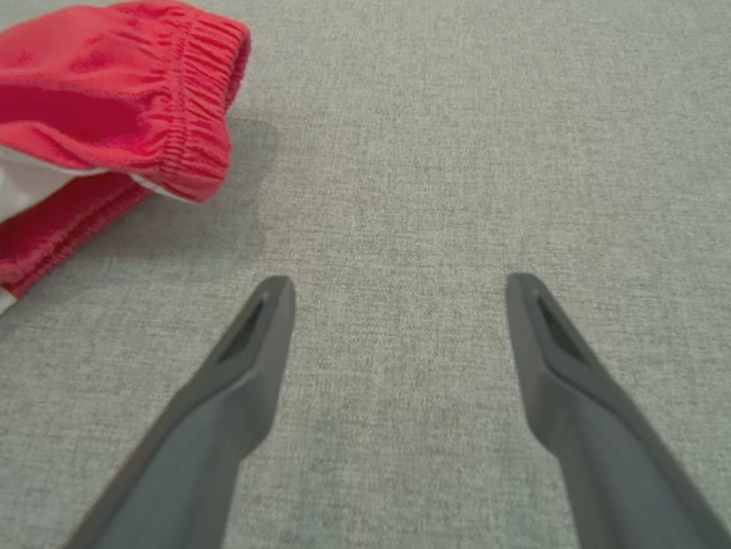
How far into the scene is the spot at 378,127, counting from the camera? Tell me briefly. The camera is separated from the spot at 378,127 by 8.2 inches.
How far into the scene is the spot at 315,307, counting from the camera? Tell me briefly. The camera is separated from the spot at 315,307 by 6.5 inches.
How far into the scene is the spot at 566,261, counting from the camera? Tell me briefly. The camera is separated from the spot at 566,261 by 6.8 inches.
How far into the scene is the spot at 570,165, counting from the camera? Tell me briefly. The camera is separated from the spot at 570,165 by 7.7 inches.
